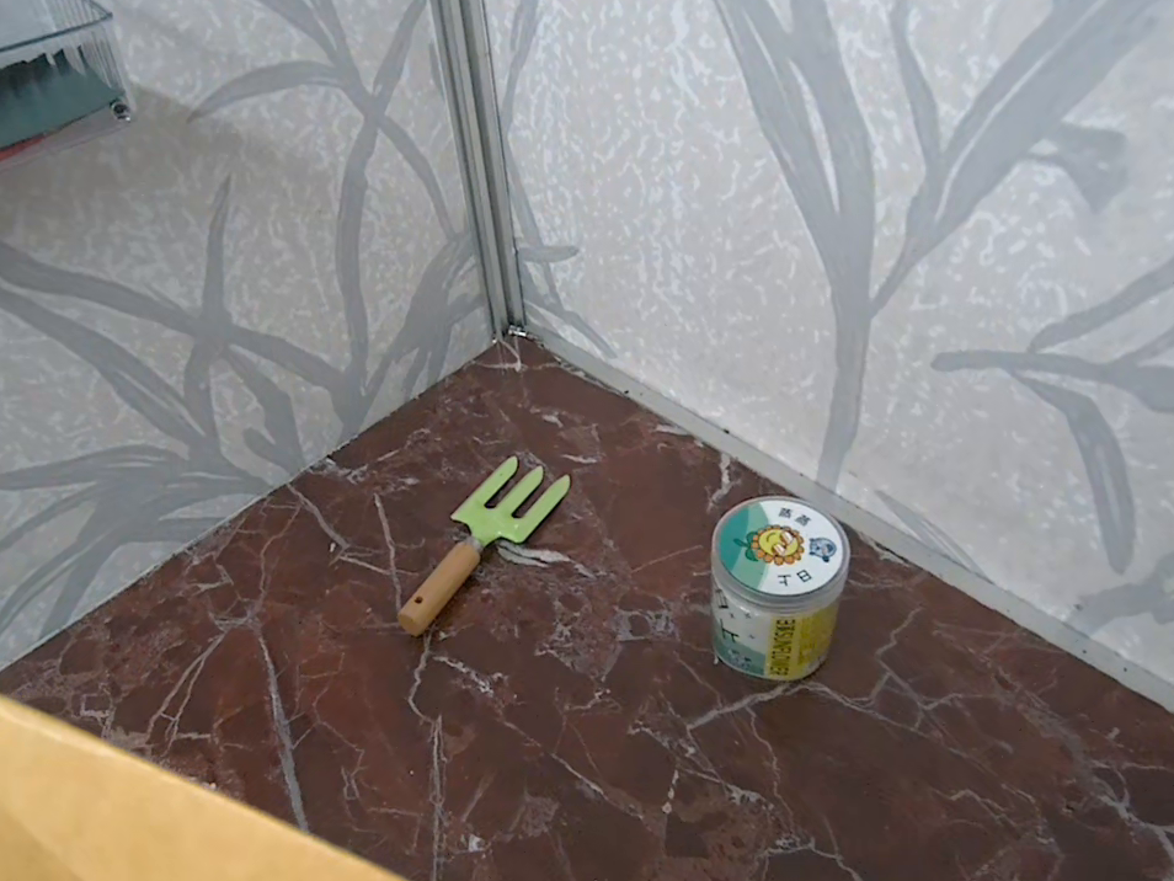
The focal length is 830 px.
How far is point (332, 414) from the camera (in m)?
0.831
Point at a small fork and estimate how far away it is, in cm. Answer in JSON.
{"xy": [494, 522], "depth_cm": 67.6}
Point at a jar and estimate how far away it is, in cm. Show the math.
Location: (780, 553)
Edge pixels: (713, 588), (842, 588)
Span in pixels = 842 - 713 = 129 px
Actual span ≈ 7.7 cm
Depth = focal length · actual span / span in pixels = 830 · 7.7 / 129 = 49.5 cm
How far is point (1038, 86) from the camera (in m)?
0.435
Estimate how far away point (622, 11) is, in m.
0.601
